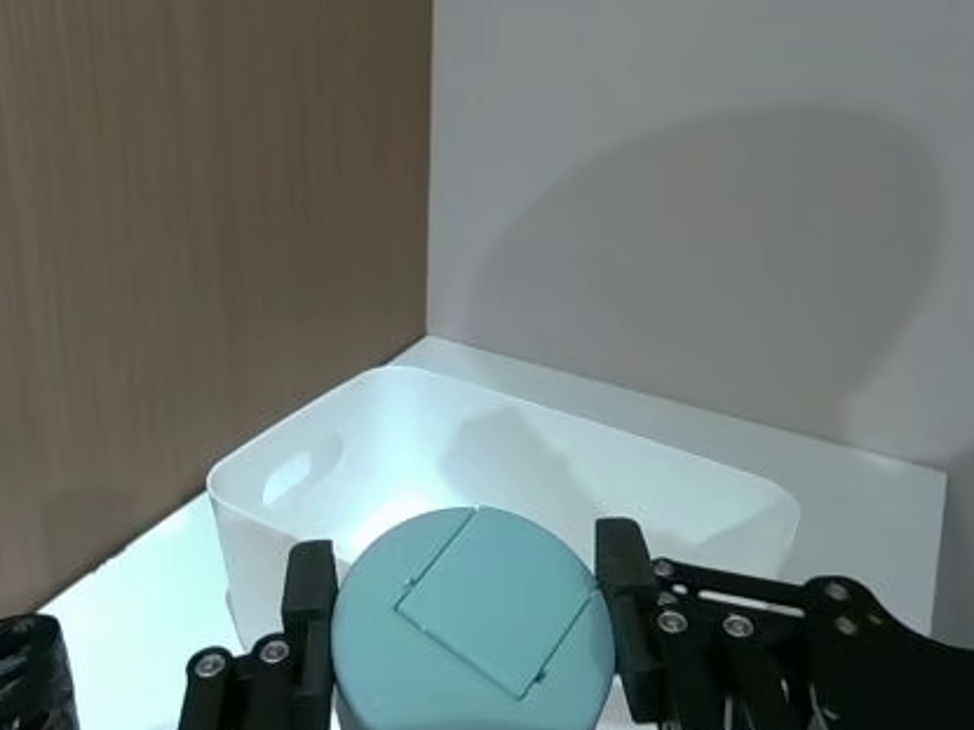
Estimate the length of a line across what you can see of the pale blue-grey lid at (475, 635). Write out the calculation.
True size ~ 4.9 cm
Edges: (335, 648), (608, 623)
Size in pixels = sqrt((608 - 335)**2 + (648 - 623)**2) = 274 px
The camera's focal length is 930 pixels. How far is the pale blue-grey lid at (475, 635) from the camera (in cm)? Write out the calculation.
Depth = focal length * true size / size in pixels = 930 * 4.9 / 274 = 16.6 cm
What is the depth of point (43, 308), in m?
0.548
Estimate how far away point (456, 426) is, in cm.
64.3
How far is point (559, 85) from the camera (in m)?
0.805
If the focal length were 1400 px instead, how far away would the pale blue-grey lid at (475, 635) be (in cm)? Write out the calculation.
Depth = focal length * true size / size in pixels = 1400 * 4.9 / 274 = 25.0 cm
